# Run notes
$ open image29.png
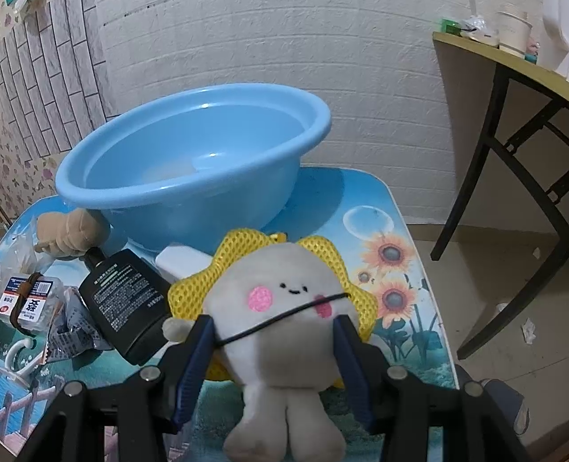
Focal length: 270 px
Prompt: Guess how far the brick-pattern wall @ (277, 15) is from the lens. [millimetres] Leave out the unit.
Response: 505

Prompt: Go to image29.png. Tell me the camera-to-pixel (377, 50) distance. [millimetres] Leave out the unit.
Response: 544

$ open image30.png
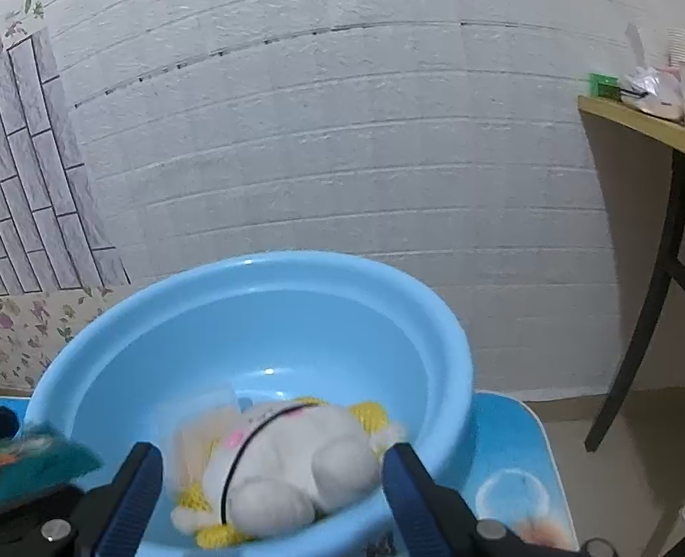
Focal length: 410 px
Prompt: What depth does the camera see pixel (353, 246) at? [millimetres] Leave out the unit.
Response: 716

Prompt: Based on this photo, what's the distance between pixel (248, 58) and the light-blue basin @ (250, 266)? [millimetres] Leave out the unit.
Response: 429

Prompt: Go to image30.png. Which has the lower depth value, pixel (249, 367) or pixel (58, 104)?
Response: pixel (249, 367)

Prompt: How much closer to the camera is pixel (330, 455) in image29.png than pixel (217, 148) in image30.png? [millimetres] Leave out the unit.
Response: 567

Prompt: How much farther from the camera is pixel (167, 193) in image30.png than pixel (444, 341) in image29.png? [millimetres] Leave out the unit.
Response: 530

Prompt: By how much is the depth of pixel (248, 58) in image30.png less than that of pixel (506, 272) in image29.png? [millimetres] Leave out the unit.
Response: 262

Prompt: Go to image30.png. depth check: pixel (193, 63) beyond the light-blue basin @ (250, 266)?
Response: yep

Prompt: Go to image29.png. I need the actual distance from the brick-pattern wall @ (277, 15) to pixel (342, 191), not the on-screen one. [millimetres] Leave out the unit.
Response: 527

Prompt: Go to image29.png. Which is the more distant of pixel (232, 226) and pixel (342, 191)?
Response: pixel (342, 191)

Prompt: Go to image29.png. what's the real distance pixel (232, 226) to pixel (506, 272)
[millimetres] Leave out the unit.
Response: 1143

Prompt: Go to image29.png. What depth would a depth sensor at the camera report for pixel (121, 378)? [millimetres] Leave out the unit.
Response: 141

